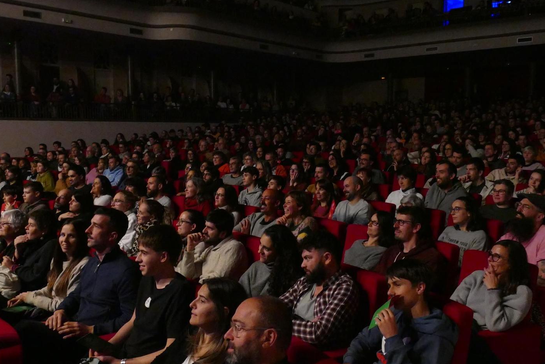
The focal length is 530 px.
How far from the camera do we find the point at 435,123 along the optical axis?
9.76m

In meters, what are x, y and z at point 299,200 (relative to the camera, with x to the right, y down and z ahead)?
(0.17, 0.11, 3.34)

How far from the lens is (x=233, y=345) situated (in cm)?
143

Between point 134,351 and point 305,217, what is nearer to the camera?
point 134,351

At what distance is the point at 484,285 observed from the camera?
2241 millimetres

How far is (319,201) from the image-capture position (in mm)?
4252

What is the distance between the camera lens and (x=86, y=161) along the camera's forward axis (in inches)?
301

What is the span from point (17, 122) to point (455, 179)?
28.4 ft

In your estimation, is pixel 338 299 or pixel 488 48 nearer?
pixel 338 299

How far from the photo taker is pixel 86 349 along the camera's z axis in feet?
7.66

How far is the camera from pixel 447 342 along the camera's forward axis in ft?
5.38

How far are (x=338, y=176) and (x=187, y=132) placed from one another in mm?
6577

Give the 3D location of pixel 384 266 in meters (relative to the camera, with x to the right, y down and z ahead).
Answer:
(0.57, 0.43, 2.74)

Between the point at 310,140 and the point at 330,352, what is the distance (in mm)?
6689

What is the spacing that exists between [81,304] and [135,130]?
384 inches

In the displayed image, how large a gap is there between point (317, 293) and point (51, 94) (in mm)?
10469

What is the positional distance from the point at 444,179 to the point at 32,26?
9.71m

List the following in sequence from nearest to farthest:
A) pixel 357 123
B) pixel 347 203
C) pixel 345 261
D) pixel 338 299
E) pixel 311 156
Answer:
pixel 338 299
pixel 345 261
pixel 347 203
pixel 311 156
pixel 357 123

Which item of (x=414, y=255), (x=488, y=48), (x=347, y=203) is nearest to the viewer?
(x=414, y=255)

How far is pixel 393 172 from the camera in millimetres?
5548

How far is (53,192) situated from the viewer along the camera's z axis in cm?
578

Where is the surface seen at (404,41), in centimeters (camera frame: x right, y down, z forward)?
(355, -379, 1449)

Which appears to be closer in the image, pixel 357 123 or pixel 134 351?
pixel 134 351
